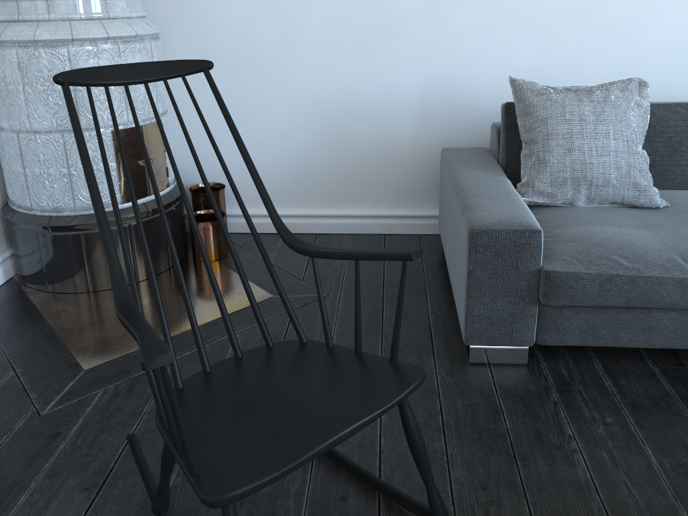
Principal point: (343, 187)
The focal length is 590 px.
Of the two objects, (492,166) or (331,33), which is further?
(331,33)

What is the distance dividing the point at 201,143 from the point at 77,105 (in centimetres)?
76

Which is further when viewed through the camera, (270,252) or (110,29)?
(270,252)

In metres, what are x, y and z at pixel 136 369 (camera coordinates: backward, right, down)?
(-1.94, -0.68, 0.60)

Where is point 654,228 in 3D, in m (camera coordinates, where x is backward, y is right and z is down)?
(-2.00, 1.05, 0.14)

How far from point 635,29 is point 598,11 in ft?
0.62

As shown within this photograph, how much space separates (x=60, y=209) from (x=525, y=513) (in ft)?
6.46

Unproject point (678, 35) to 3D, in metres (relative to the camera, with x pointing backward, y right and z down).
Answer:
(-2.65, 1.49, -0.68)

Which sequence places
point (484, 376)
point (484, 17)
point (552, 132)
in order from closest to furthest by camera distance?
point (484, 376) < point (552, 132) < point (484, 17)

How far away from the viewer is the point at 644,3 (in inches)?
103

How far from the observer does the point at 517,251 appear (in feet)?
5.83

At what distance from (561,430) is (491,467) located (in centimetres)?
26

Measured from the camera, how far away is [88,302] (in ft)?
7.82

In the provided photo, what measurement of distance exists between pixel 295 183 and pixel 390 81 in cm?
69

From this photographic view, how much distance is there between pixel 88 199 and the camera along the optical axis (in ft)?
7.81

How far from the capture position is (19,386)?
1.86m

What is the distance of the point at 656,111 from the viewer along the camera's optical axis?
2.39m

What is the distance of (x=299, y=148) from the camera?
293 centimetres

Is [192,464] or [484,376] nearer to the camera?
[192,464]

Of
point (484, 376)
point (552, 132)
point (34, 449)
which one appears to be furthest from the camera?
point (552, 132)

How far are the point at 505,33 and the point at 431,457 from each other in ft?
6.20

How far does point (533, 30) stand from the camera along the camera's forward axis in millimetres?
2682

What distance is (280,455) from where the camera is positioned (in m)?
1.02
